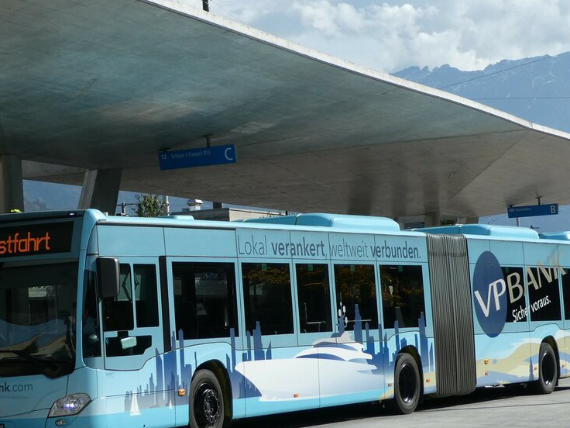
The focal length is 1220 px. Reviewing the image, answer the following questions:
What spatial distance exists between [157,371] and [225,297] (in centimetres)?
175

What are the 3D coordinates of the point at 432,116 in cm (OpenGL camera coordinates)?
(347, 229, -2883)

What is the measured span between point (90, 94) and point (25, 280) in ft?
31.0

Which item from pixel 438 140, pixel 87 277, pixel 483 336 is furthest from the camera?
pixel 438 140

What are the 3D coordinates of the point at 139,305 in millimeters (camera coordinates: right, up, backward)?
(-1726, -1076, -14455)

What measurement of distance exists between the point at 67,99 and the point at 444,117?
32.3ft

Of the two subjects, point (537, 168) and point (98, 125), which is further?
point (537, 168)

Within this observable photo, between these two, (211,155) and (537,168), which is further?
(537,168)

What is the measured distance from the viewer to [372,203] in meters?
49.3

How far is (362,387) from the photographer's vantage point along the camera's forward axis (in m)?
18.3

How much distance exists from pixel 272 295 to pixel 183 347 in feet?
6.85

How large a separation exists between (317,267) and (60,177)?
71.7 ft

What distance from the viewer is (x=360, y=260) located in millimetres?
18641

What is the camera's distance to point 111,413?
13852mm

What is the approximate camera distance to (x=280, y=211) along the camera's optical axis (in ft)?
174

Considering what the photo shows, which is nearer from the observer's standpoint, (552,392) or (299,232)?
(299,232)

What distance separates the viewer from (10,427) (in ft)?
45.5

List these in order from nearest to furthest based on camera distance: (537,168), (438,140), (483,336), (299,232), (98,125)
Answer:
(299,232) → (483,336) → (98,125) → (438,140) → (537,168)

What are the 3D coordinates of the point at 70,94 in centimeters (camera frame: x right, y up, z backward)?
(-405, 224, -2288)

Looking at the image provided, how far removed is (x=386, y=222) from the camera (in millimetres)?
19511

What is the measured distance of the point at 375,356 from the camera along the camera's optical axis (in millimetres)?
18691

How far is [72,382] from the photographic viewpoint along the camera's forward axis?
13.7 meters

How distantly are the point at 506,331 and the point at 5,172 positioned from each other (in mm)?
13466
